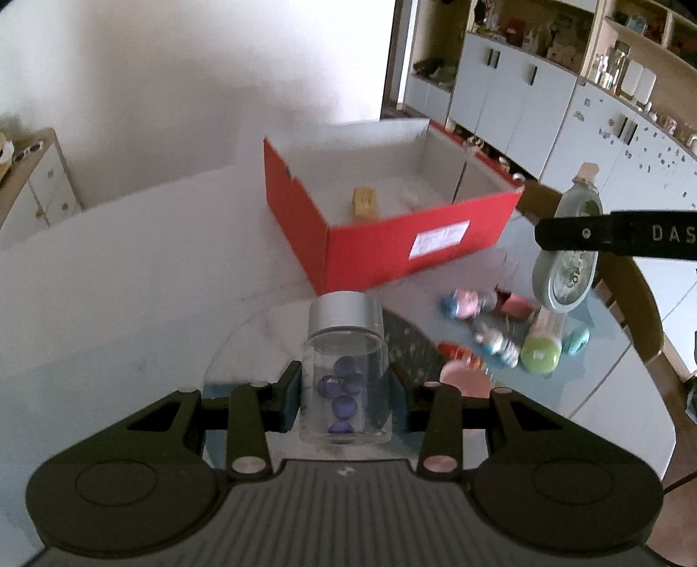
Comparing the point at (280, 105) and the point at (594, 361), the smaller distance from the camera belongs to the point at (594, 361).
The estimated distance from the point at (456, 325) to the point at (116, 477) is 35 cm.
The estimated distance from the point at (291, 158) to the point at (526, 59) is 214 cm.
